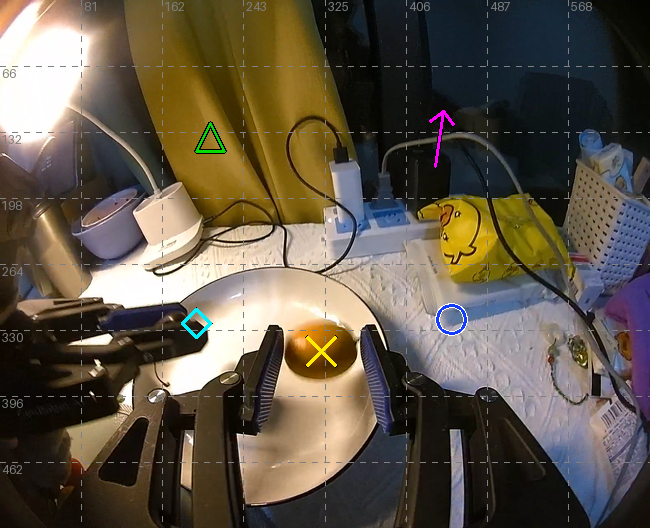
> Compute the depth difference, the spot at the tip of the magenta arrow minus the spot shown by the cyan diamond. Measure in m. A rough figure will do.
0.16 m
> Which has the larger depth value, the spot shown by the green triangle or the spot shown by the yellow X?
The spot shown by the green triangle
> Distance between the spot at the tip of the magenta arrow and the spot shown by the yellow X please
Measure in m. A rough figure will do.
0.36 m
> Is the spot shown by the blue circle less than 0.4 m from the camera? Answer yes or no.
Yes
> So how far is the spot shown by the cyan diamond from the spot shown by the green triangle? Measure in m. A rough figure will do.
0.23 m
